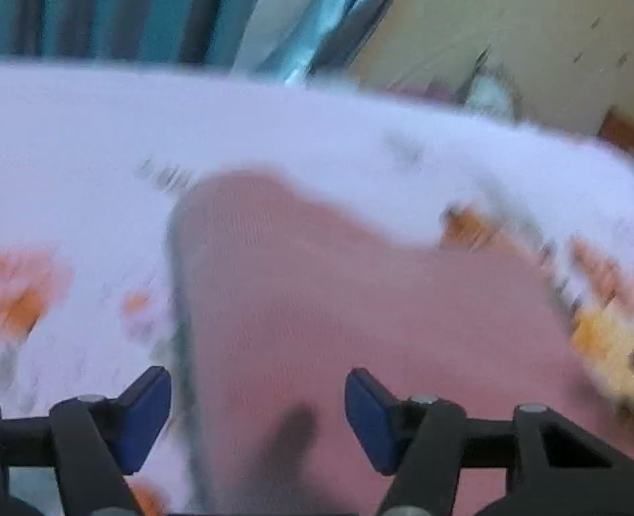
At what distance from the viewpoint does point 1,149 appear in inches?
10.14

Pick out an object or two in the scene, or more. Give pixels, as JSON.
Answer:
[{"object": "pink cloth", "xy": [340, 301]}]

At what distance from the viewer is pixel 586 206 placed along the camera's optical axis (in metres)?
0.541

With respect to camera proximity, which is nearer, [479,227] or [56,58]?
[479,227]

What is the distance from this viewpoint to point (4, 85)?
31.0 centimetres

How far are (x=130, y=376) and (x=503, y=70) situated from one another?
5.128ft

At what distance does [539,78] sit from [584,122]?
365mm

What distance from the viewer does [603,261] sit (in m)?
0.452

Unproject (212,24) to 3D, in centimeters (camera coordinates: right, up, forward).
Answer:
(-23.6, 55.4, 106.4)

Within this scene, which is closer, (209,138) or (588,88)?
(209,138)

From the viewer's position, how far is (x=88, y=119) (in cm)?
31.2

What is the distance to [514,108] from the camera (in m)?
1.396

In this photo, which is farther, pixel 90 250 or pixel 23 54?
pixel 23 54

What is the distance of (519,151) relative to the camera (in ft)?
1.904

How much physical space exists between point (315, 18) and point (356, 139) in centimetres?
90.1

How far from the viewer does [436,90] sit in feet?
4.710

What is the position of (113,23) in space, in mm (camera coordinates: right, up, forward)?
(-464, 556, 1001)

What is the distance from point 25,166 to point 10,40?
945mm
